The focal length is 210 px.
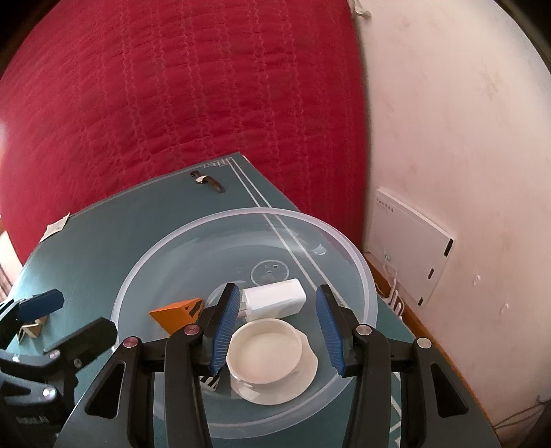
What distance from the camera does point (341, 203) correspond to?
82.3 centimetres

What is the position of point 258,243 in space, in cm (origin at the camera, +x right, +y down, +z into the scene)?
(-1.9, 1.1, 24.0)

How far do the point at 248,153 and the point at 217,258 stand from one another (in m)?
0.476

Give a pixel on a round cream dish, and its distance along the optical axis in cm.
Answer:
(265,355), 11.8 cm

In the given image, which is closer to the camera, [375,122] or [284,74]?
[284,74]

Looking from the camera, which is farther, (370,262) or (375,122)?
(370,262)

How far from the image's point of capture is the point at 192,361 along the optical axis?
0.199 ft

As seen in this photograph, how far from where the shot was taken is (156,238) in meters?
0.286

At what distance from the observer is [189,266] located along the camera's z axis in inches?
8.71

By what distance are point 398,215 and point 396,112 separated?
1.234 feet

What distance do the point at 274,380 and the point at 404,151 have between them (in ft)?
2.437

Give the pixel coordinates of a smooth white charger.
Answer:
(276, 298)

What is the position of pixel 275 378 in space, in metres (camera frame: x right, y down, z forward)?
(0.000, 0.082, 0.101)

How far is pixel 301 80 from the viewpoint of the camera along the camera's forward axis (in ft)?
1.759

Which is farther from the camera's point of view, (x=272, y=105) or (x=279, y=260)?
(x=272, y=105)

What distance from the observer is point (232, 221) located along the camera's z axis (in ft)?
0.796

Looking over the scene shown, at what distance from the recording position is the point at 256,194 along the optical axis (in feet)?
1.167

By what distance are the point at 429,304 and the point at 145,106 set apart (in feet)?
3.804

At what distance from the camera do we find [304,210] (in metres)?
0.782
